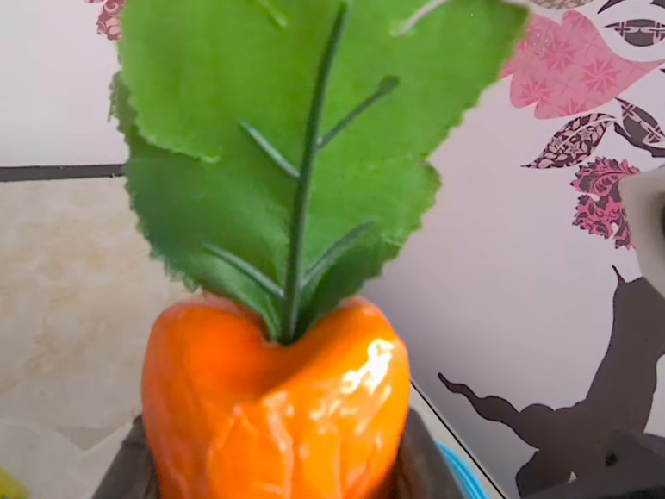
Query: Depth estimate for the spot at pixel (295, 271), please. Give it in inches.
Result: about 3.2in
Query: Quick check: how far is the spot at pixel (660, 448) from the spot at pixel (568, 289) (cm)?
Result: about 48.8cm
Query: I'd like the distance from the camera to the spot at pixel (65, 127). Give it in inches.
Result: about 23.9in
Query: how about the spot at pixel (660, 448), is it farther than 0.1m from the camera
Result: yep
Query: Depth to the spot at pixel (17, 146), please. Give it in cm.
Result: about 57.7cm
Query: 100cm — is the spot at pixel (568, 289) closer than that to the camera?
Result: yep
